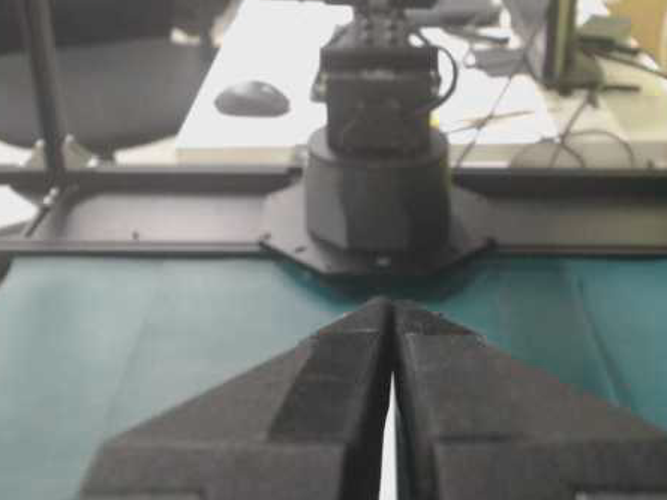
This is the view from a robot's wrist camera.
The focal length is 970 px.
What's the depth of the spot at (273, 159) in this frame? 1197 millimeters
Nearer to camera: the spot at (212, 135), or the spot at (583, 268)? The spot at (583, 268)
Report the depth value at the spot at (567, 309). 713 millimeters
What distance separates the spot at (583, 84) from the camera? 1416 millimeters
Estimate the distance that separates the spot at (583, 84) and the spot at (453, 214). 690 millimeters
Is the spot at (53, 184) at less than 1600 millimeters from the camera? Yes
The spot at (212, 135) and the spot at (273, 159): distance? 87 millimeters
